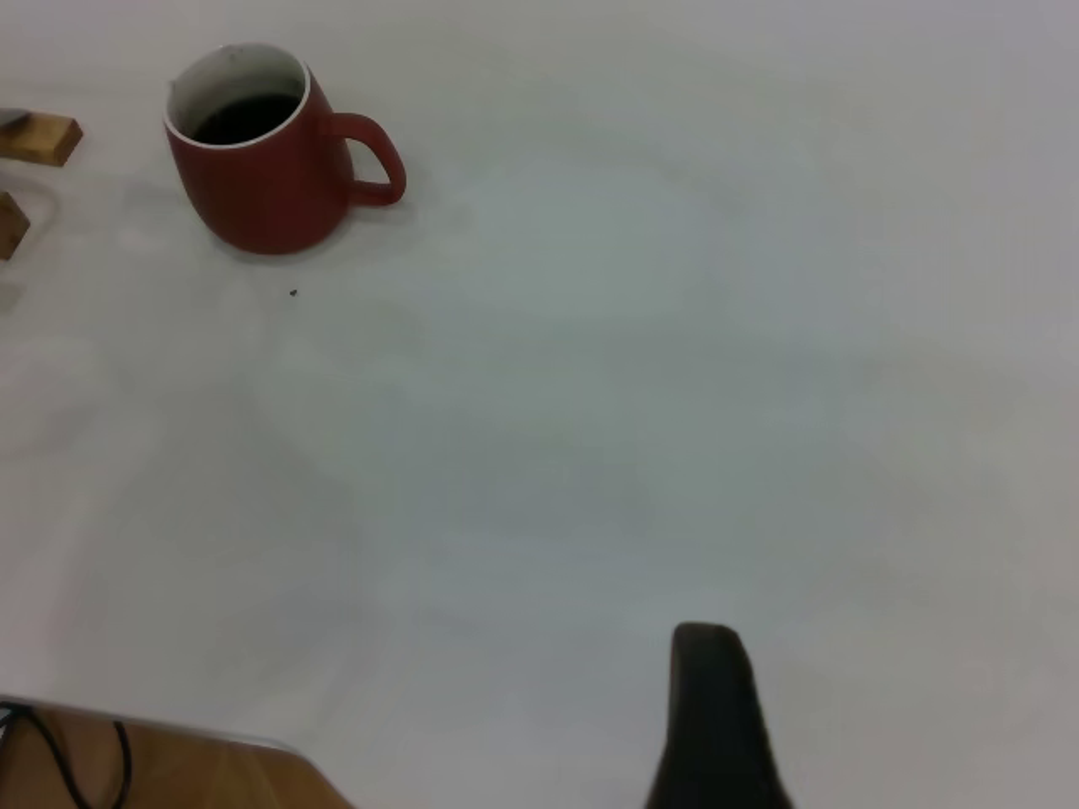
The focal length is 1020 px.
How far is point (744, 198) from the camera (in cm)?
61.7
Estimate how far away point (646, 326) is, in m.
0.573
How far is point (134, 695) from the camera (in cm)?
47.8
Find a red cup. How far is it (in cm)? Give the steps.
Position in the image: (262, 177)
Edges: (186, 190), (333, 111)
Span in pixels = √((333 − 186)² + (190 − 111)²) = 167 px
Actual span ≈ 9.1 cm
Distance from the camera = focal length × actual span ÷ span in pixels = 1020 × 9.1 ÷ 167 = 55.6 cm
